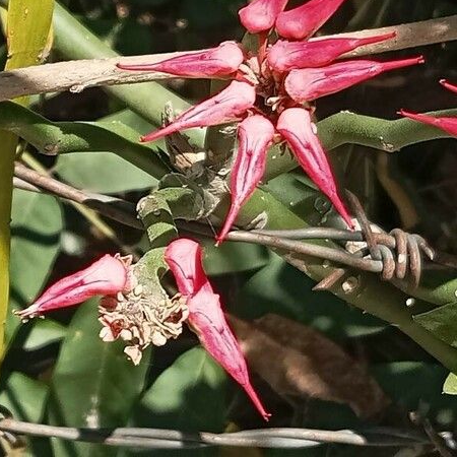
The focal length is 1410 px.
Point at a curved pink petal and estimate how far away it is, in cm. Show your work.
Position in the image: (337, 76)
Endpoints: (285, 88), (422, 58)
Size in pixels = sqrt((422 - 285)^2 + (88 - 58)^2) = 140 px
Actual size ≈ 1.8 cm
Depth = focal length * actual size / size in pixels = 1410 * 1.8 / 140 = 18.1 cm
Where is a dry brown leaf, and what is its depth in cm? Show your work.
Position in the image: (306, 364)
Endpoints: (229, 319), (385, 404)
Size in pixels = sqrt((385 - 229)^2 + (404 - 319)^2) = 178 px
Actual size ≈ 3.7 cm
Depth = focal length * actual size / size in pixels = 1410 * 3.7 / 178 = 29.3 cm
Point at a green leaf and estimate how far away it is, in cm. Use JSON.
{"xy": [22, 284], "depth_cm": 28.7}
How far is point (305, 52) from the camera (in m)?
0.18
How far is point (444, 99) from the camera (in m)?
0.33
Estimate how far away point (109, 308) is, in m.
0.19
